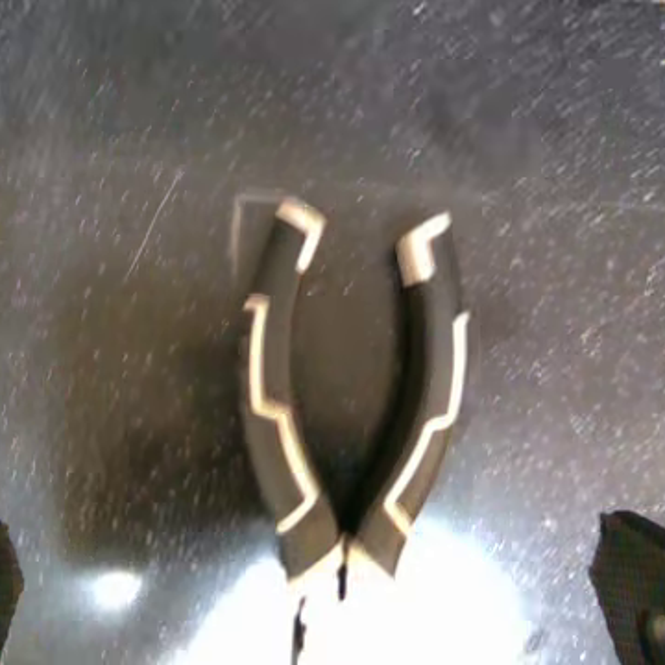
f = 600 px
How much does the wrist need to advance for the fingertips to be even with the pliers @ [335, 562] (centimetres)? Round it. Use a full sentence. Ignoring sideways offset, the pliers @ [335, 562] are ahead of the fingertips along the gripper's axis by 4 cm.
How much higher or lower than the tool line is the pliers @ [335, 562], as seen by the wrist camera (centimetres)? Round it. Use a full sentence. In the wrist camera image, the vertical offset of the pliers @ [335, 562] from the gripper's pointing line is 4 cm down.
